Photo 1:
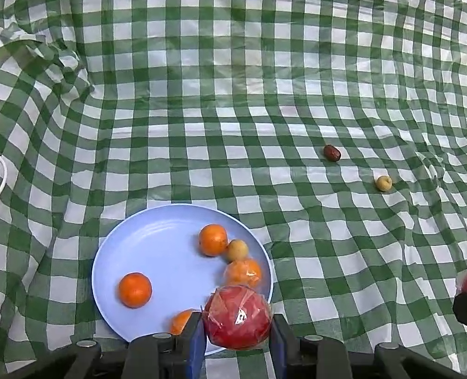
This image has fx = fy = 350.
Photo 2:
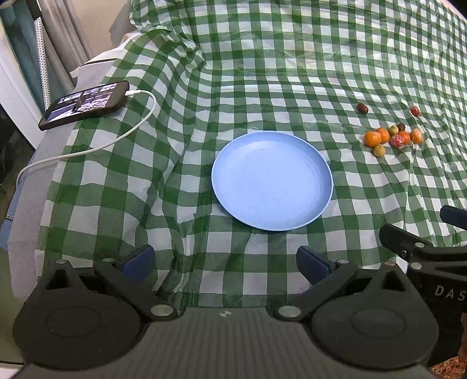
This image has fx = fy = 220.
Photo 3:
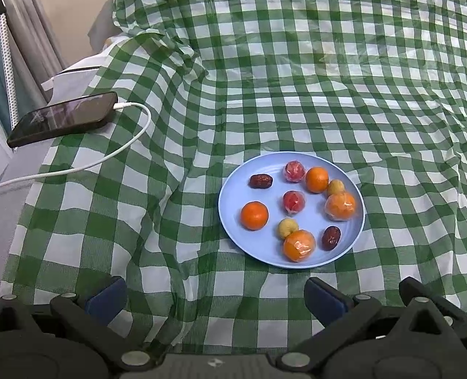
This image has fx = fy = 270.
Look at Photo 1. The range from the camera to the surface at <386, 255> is 16.9 inches.
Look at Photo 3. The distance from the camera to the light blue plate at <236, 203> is 15.0 inches.
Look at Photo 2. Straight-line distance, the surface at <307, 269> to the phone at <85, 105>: 13.8 inches.
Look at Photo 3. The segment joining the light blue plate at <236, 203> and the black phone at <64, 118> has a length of 10.4 inches.
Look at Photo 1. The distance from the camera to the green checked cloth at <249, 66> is 25.8 inches.
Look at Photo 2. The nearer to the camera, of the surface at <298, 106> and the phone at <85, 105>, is the phone at <85, 105>.
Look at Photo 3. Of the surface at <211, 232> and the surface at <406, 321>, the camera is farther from the surface at <211, 232>.
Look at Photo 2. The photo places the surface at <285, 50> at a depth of 20.0 inches.
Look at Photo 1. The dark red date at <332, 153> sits 22.5 inches from the camera.
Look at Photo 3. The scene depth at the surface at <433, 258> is 11.4 inches.
